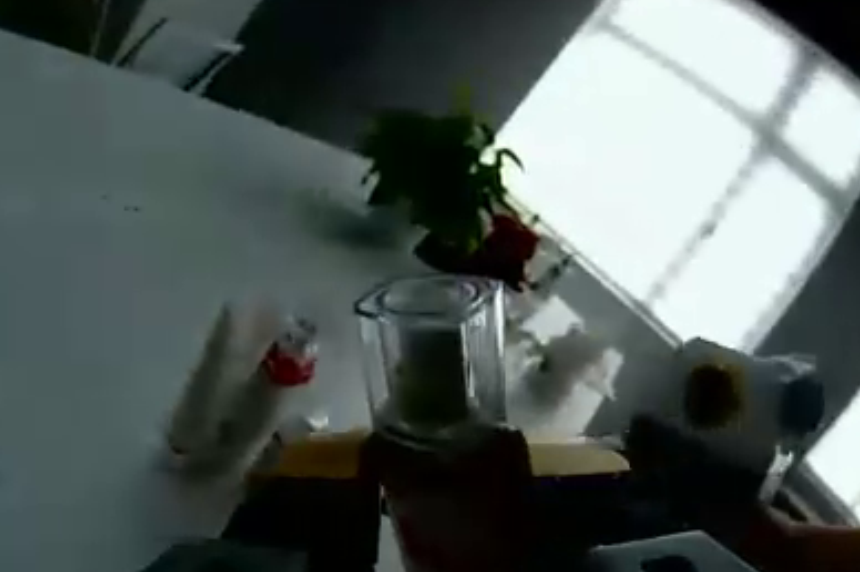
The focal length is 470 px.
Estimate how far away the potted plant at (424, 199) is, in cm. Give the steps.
Physical span ~ 31.0 cm
Endpoints: (368, 202), (505, 197)
Apparent span = sqrt((505 - 368)**2 + (202 - 197)**2) = 137 px
Depth = focal length * physical span / apparent span = 470 * 31.0 / 137 = 106.4 cm
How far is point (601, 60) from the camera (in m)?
2.250
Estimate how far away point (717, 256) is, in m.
1.929
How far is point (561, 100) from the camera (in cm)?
233.7
